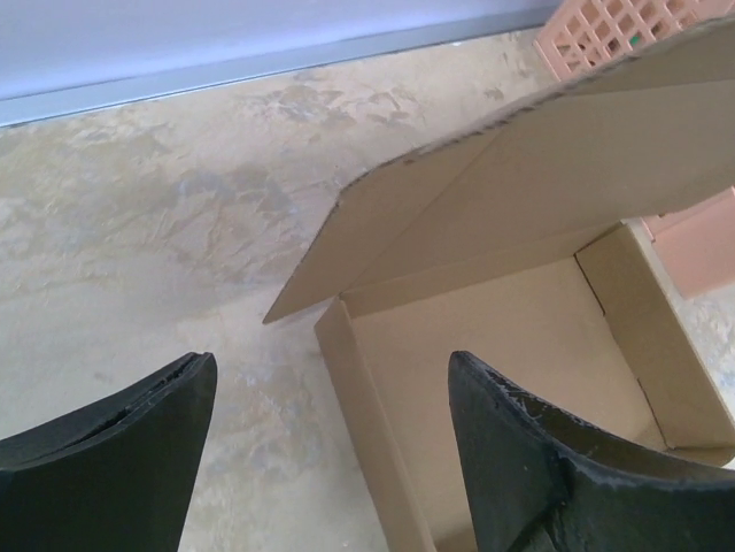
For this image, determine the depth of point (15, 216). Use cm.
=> approximately 31.1 centimeters
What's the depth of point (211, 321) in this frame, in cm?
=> approximately 32.7 centimeters
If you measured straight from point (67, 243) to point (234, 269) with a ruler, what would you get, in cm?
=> approximately 10.8 centimeters
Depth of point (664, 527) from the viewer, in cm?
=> approximately 4.9 centimeters
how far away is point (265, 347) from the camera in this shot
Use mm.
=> approximately 332 millimeters
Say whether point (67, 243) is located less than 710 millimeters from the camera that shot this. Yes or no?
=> yes
